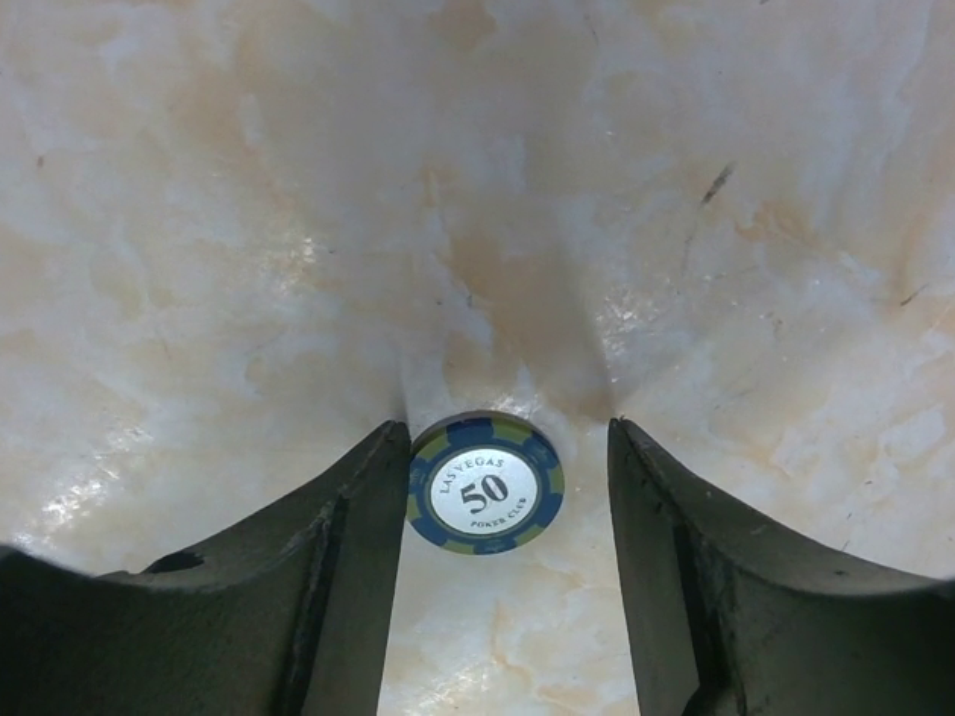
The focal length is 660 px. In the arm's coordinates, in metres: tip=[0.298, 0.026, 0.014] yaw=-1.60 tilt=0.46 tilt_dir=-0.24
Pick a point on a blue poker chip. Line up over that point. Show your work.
Blue poker chip: pixel (485, 489)
Where the gripper would land: (506, 433)
Error right in the image ≈ -0.006 m
Error up in the image ≈ -0.014 m
Image right, in the arm's axes = (cos(yaw), sin(yaw)) = (cos(-1.60), sin(-1.60)) = (-0.029, -1.000)
Image up, in the arm's axes = (-sin(yaw), cos(yaw)) = (1.000, -0.029)
Move = error right × image right + error up × image up = -0.006 × (-0.029, -1.000) + (-0.014) × (1.000, -0.029) = (-0.014, 0.006) m
Target = tip + move = (0.298, 0.026) + (-0.014, 0.006) = (0.284, 0.032) m
Length of the move = √((-0.014)² + 0.006²) = 0.015 m
Lined up to begin with (within 0.02 m)? 0.015 < 0.02, so yes
